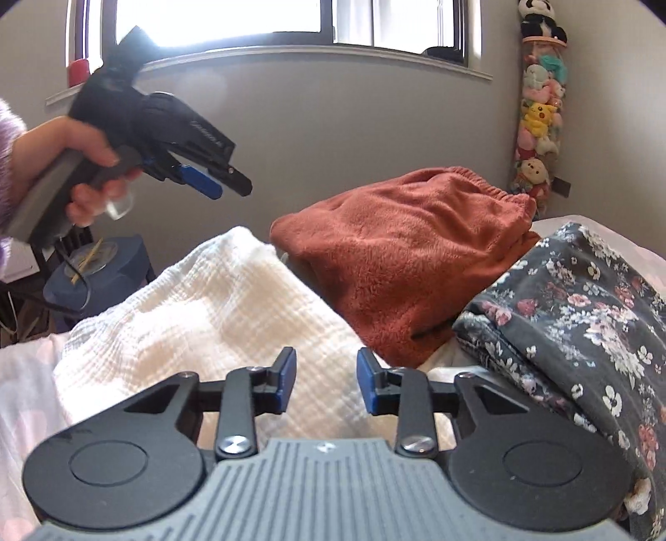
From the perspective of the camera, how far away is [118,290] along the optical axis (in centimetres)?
53.2

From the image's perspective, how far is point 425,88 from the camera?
3.608ft

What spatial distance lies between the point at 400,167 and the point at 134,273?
110.1 centimetres

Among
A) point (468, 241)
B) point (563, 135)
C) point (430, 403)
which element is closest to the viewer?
point (430, 403)

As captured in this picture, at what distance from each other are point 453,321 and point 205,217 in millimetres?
1043

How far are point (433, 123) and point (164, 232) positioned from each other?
47.43 inches

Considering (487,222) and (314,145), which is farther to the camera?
(314,145)

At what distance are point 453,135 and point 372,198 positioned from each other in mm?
1233

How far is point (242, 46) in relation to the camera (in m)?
0.840

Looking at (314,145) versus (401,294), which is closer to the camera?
(401,294)

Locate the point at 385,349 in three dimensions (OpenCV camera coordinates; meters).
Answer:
(0.041, 0.048, 0.214)

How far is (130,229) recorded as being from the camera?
0.977 m

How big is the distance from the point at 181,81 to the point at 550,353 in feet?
3.667

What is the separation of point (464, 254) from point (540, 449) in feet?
0.749

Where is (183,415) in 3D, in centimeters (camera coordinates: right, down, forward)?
(-3.6, 3.4, 6.7)

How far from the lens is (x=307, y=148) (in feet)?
3.548

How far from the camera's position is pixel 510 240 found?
0.937 ft

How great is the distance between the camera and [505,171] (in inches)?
58.53

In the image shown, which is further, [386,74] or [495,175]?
[495,175]

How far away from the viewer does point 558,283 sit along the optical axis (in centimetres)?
20.6

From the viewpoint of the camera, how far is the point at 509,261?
0.276m

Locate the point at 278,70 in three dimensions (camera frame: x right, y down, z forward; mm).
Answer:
(-168, -720, 884)

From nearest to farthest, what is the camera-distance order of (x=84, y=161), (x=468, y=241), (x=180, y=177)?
(x=84, y=161) → (x=180, y=177) → (x=468, y=241)
